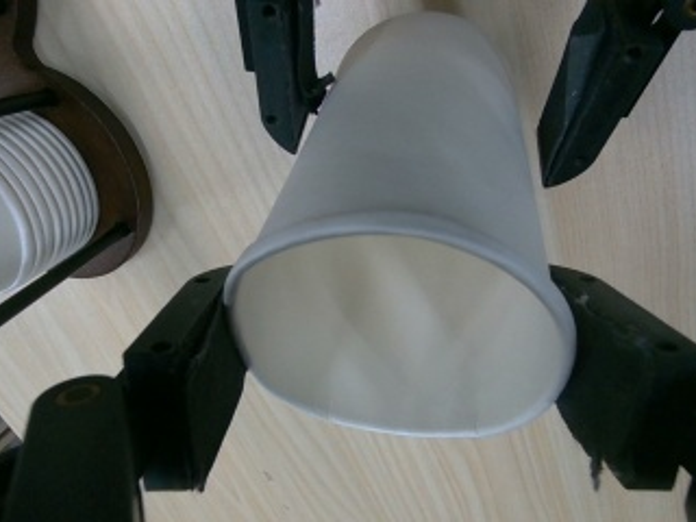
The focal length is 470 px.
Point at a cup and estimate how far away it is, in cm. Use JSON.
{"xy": [399, 314], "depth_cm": 10.8}
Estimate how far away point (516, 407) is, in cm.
8.5
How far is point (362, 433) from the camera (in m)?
0.277
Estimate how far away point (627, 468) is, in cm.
6.9
